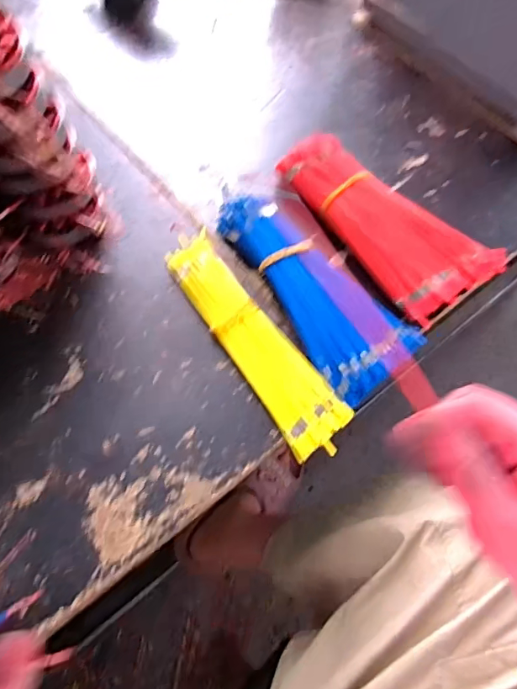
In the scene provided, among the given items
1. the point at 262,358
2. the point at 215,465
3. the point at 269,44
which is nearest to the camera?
the point at 215,465

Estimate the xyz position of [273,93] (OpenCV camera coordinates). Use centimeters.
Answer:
(2.1, -35.4, 68.1)

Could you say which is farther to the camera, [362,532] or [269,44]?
[269,44]

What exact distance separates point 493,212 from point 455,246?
0.486 feet

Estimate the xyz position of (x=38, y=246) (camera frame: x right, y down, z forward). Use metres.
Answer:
(-0.221, -0.098, 0.480)

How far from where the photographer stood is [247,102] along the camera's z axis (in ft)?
2.21

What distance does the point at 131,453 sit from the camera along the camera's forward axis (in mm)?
401

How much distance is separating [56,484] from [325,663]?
1.012ft

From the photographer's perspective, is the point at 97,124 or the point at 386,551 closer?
the point at 386,551

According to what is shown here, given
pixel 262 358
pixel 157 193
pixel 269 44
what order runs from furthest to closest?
pixel 269 44 > pixel 157 193 > pixel 262 358

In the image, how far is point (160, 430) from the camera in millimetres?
414

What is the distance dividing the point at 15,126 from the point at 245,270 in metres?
0.24

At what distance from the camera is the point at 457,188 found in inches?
23.43

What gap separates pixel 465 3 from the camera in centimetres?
65.2

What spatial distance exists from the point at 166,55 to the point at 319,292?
459 mm

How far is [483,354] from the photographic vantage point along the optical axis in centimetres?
111.0

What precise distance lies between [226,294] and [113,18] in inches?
20.19

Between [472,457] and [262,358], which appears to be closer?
[472,457]

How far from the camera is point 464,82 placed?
0.69 m

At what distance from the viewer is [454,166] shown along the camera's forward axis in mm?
610

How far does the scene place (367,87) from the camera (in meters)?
0.67

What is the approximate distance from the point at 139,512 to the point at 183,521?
3.6 cm

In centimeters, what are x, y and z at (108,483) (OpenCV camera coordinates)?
(-12.1, 11.3, 38.7)
